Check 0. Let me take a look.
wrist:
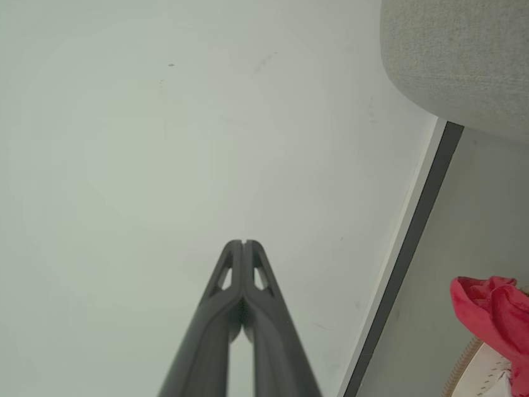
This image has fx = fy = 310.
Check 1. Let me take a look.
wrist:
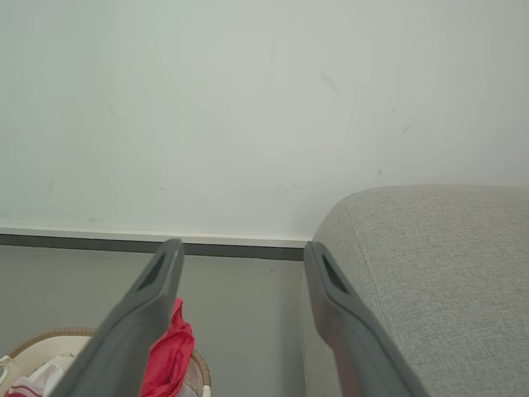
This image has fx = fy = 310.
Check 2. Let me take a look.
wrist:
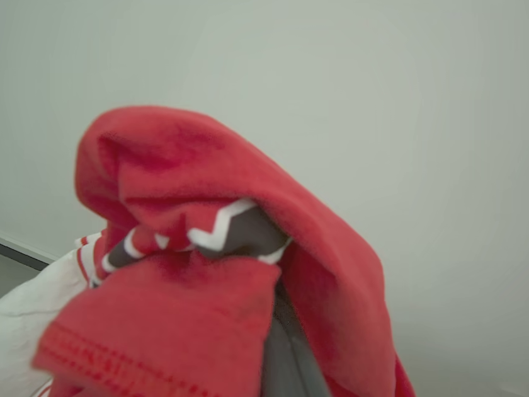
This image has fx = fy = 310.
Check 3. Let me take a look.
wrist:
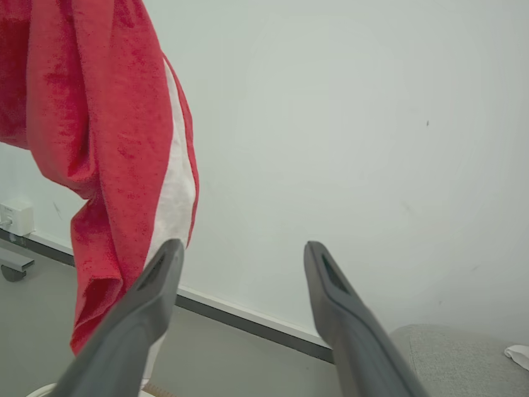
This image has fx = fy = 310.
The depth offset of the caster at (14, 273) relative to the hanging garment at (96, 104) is 638 mm.
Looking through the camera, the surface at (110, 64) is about 156 mm away.
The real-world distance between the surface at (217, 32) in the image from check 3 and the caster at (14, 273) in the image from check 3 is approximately 825 mm.
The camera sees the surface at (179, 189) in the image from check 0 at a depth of 656 mm.
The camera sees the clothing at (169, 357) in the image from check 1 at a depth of 389 mm.
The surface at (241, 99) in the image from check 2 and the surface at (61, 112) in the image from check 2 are 447 mm apart.
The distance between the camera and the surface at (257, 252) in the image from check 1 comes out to 794 mm.
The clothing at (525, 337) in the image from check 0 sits 337 mm from the camera.
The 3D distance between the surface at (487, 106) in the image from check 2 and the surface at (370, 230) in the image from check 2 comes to 276 mm.
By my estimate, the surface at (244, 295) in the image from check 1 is 695 mm from the camera.
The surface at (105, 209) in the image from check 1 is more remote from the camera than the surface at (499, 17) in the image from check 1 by 222 mm.
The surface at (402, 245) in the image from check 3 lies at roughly 650 mm from the camera.
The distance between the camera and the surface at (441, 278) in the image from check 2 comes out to 598 mm.
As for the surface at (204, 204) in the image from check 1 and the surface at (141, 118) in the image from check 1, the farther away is the surface at (204, 204) in the image from check 1.
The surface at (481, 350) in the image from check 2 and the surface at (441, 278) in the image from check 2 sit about 190 mm from each other.
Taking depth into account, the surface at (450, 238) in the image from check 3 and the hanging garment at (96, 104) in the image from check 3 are 667 mm apart.
